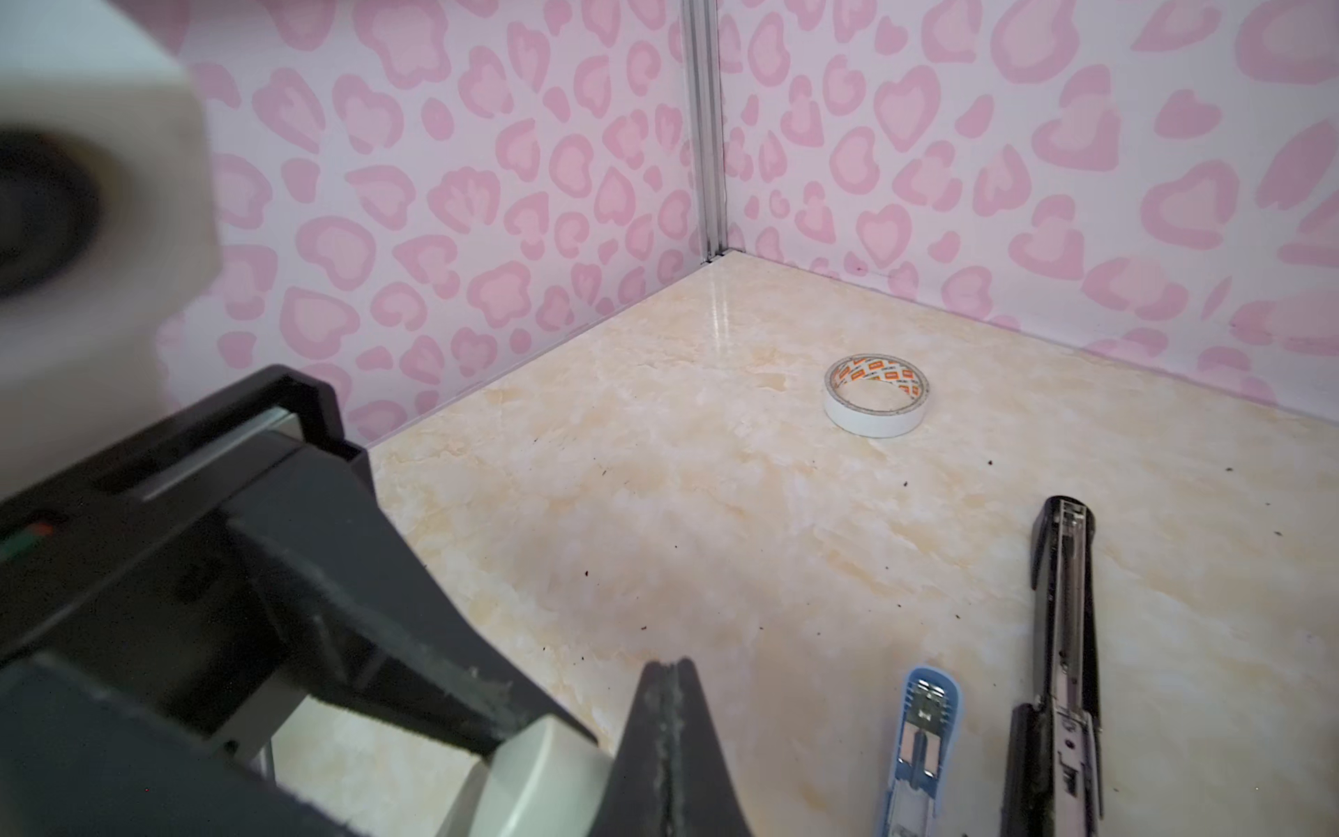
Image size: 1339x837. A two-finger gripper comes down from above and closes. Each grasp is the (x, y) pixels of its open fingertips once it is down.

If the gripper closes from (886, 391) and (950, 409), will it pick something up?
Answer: Yes

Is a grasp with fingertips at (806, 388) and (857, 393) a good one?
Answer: Yes

